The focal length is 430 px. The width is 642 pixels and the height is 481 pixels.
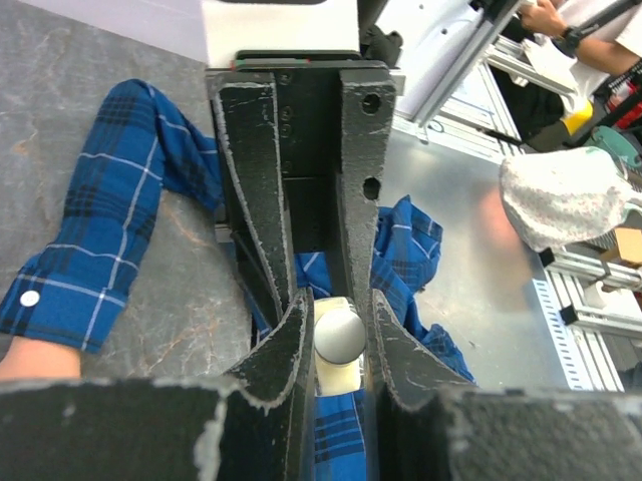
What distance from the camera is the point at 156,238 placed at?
1.615ft

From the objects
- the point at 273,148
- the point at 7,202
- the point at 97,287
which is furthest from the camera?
the point at 7,202

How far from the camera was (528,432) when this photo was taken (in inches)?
1.23

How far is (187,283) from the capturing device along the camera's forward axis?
0.477 metres

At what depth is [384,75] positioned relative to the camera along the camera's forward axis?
0.527 ft

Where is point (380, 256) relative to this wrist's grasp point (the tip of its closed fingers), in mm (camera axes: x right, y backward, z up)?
(63, -361, 1)

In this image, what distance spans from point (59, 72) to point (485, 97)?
884 millimetres

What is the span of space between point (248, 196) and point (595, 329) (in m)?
0.752

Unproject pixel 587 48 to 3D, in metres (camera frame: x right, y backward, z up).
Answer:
(0.781, -1.214, 0.564)

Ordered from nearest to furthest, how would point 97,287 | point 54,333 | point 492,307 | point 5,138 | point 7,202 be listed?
point 54,333 → point 97,287 → point 7,202 → point 5,138 → point 492,307

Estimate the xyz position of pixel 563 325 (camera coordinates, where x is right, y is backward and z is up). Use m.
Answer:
(0.398, -0.683, -0.139)

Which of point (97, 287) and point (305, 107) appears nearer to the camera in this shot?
point (305, 107)

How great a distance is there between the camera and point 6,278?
413 mm

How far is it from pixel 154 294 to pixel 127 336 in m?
0.051

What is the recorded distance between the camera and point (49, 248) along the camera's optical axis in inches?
15.52

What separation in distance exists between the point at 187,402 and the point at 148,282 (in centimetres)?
45.9

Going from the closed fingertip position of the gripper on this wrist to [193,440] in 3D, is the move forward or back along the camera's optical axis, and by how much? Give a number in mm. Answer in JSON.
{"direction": "back", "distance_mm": 116}

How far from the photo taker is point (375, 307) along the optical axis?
117 millimetres

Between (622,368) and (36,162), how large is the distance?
909 millimetres

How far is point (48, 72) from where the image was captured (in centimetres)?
56.4

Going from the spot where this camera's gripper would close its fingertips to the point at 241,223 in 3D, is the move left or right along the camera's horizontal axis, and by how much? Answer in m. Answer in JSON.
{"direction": "left", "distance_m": 0.043}

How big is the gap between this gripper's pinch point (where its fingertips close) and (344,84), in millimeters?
75

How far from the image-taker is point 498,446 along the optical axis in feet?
0.101

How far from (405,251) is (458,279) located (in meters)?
0.159

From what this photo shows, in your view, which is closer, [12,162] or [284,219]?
[284,219]

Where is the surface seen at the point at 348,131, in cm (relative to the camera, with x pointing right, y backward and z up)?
(1.1, -16.3, 4.1)

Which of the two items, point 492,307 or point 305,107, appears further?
point 492,307
